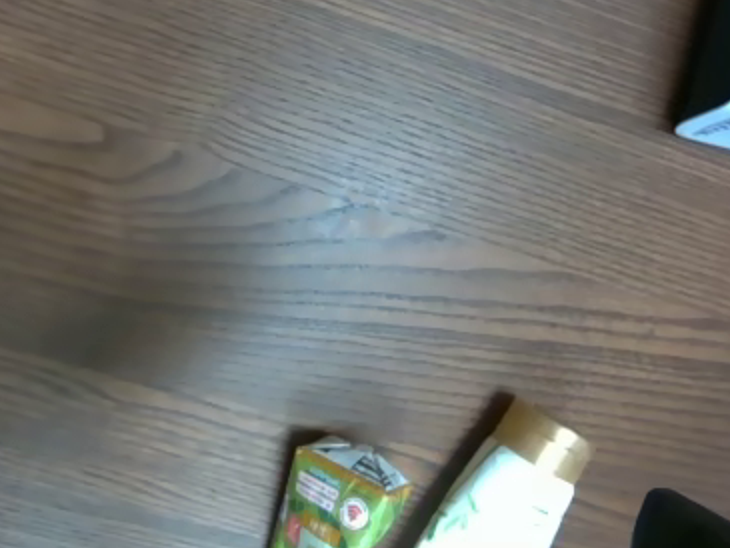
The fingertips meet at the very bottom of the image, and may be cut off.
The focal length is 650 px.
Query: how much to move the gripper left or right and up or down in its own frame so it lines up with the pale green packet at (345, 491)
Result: Right by 0.032 m / down by 0.151 m
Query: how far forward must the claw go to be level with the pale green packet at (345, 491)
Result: About 0.170 m
